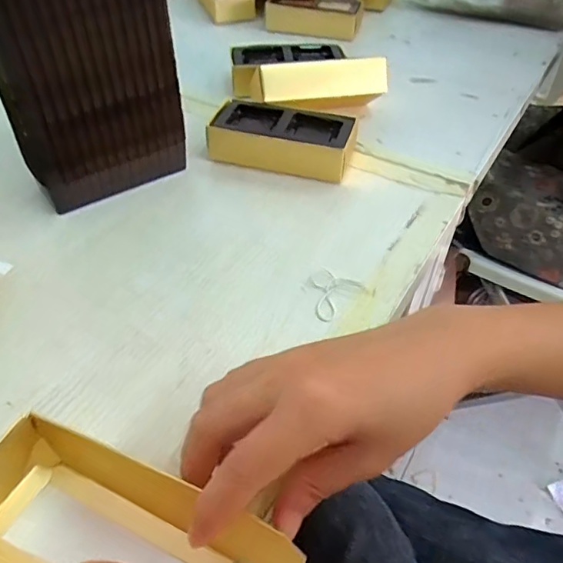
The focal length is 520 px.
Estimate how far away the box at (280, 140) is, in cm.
44.4
